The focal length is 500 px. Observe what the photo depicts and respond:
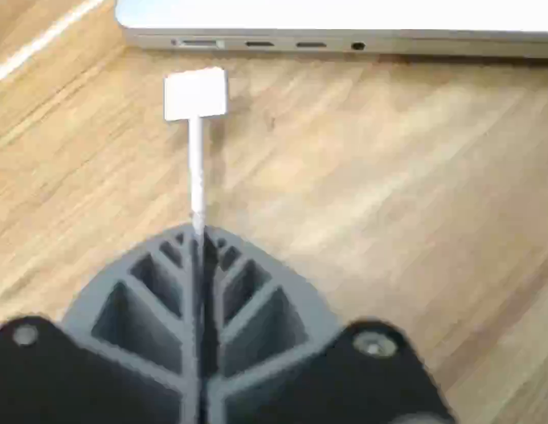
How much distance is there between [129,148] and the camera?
0.14m

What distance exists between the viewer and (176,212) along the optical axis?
137 mm

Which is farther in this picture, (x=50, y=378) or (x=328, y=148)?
(x=328, y=148)

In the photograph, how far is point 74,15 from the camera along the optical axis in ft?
0.53

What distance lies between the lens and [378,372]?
7.6cm

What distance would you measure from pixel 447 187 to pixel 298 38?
0.184 feet

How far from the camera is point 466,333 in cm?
12.2

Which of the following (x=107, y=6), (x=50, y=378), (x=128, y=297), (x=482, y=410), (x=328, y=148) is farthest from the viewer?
(x=107, y=6)

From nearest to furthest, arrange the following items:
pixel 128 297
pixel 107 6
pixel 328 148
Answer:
pixel 128 297 → pixel 328 148 → pixel 107 6

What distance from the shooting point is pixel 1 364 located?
70 millimetres

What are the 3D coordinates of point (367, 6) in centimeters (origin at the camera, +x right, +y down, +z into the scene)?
(2.7, -5.5, 13.1)

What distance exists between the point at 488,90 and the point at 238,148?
0.234 feet

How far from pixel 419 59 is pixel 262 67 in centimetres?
4.6

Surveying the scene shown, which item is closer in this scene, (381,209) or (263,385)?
(263,385)

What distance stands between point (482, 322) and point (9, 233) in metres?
0.13

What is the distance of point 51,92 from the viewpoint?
153 millimetres

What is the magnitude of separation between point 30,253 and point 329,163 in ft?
0.29

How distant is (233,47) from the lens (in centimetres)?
14.2

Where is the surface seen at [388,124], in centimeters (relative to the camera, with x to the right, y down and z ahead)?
(3.2, -2.3, 13.9)

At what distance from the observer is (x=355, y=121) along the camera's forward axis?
140 mm

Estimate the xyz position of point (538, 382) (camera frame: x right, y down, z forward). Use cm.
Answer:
(6.0, 3.9, 11.8)

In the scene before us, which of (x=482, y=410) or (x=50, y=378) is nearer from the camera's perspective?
(x=50, y=378)

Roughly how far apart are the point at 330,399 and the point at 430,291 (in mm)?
63
